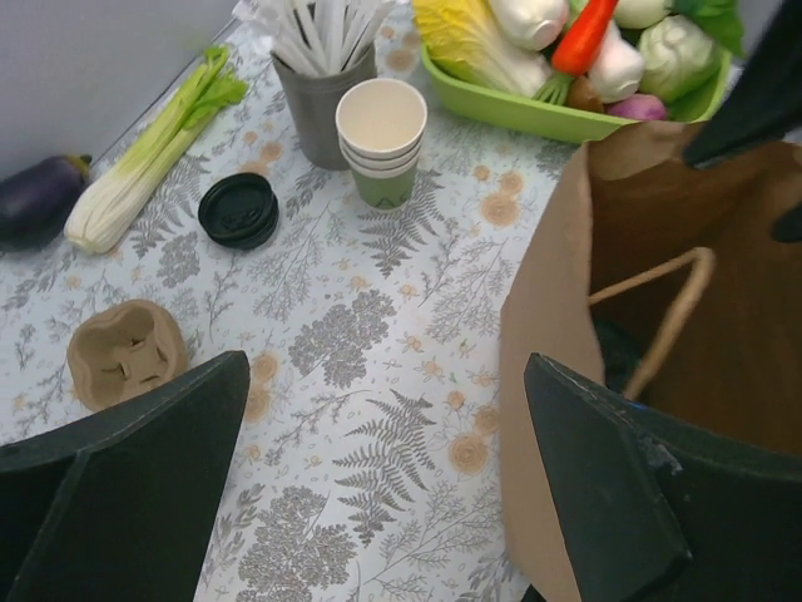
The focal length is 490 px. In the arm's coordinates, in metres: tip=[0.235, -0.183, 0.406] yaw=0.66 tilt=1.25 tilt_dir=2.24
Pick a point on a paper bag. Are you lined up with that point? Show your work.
Paper bag: at (642, 210)
Spot straight below the gripper: (396, 457)
Offset right in the image: about 0.164 m
Offset up in the image: about 0.141 m
Image right, in the arm's axes = (cos(yaw), sin(yaw)) = (cos(0.66), sin(0.66)) = (0.790, 0.613)
Image up, in the arm's axes = (-sin(yaw), cos(yaw)) = (-0.613, 0.790)
Move = offset right * image right + offset up * image up = 0.164 * (0.790, 0.613) + 0.141 * (-0.613, 0.790) = (0.043, 0.212) m
New position = tip + move = (0.235, -0.183) + (0.043, 0.212) = (0.278, 0.029) m
Length of the move = sqrt(0.043^2 + 0.212^2) = 0.216 m
Lined up (within 0.02 m)? 0.216 >= 0.02, so no
